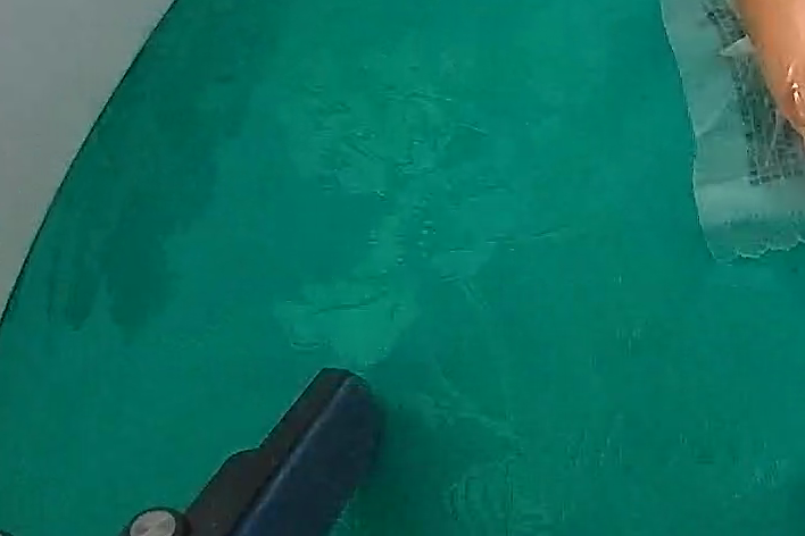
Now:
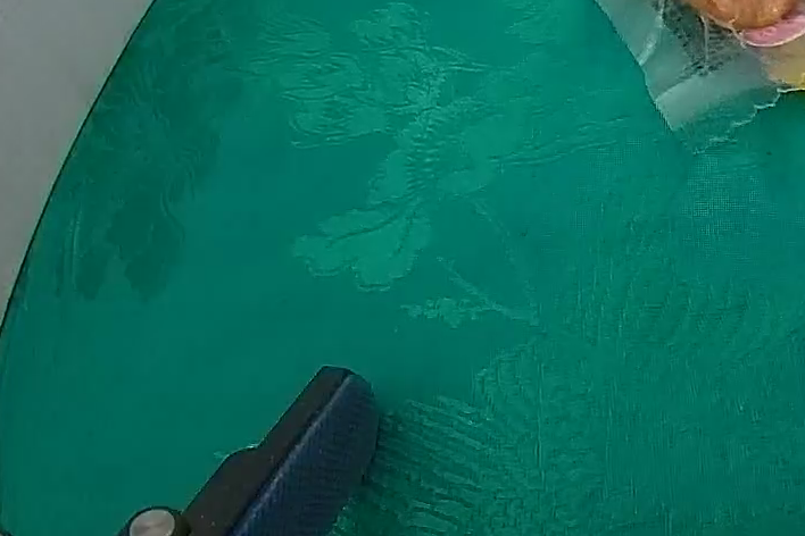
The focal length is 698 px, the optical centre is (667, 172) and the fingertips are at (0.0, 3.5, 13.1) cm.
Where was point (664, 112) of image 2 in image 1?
[700, 209]
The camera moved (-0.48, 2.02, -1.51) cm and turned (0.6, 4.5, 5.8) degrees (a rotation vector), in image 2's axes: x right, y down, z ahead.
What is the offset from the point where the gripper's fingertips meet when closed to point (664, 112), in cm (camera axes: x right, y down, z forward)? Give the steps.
In image 1: (700, 209)
Lens distortion: small
Without the rotation = (700, 209) rotated by (-0.6, -4.5, -5.8) degrees = (649, 216)
Shift in y = 216 - 112 = 104 px
Pixels from centre = 216 - 172 = 44 px
Depth = (focal length × move down - pixels from centre × move ahead) / shift = (698 × 2.02 - 44 × (-1.51)) / 104 = (1409.96 - (-66.44)) / 104 = 1476.4 / 104 = 14.2 cm
Right of the camera = (x - centre x) × depth / focal length = (664 - 667) × 14.2 / 698 = -0.1 cm
Down from the camera = (y - centre y) × depth / focal length = (112 - 172) × 14.2 / 698 = -1.2 cm
Offset = (right, down, depth) - fingertips = (-0.1, -1.2, 14.2) - (0.0, 3.5, 13.1) = (-0.1, -4.7, 1.1) cm
Between the fingers? no
